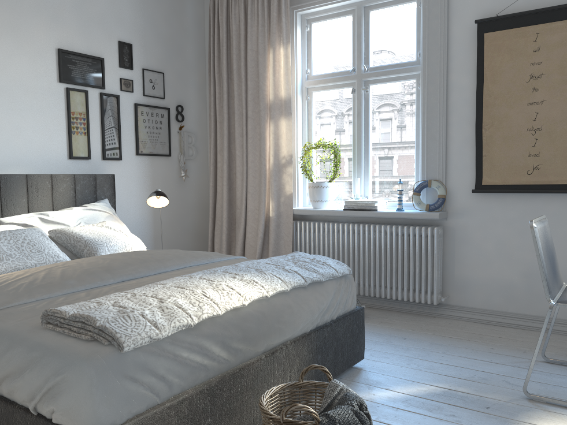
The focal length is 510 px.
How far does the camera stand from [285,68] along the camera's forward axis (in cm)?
402

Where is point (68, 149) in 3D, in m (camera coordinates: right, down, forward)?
(-1.53, -0.45, 3.67)

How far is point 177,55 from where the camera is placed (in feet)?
14.8

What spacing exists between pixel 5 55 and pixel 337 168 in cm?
242

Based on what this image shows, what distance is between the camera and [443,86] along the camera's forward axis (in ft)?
11.6

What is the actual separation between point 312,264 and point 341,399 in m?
0.90

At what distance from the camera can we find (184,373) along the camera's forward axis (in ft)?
5.26

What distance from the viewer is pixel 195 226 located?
4.75 meters

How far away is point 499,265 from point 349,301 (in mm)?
1407

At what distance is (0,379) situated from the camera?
1.59 m

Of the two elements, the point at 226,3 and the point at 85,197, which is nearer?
the point at 85,197

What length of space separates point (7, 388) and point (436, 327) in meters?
2.61

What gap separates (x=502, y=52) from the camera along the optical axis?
10.8ft

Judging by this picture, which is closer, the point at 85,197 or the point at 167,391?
the point at 167,391

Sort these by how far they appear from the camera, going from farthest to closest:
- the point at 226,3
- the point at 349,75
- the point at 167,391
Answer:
the point at 226,3 → the point at 349,75 → the point at 167,391

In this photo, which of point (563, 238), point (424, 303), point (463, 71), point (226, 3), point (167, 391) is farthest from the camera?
point (226, 3)

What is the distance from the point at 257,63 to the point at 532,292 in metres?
2.67

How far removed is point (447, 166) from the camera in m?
3.58

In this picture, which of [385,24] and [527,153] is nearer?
[527,153]

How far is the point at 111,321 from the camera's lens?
1.51 m

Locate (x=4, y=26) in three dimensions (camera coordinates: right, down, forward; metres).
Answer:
(-1.77, -1.18, 3.29)

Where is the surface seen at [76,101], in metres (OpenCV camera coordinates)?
(-1.49, -0.80, 3.70)

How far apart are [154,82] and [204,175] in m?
0.96
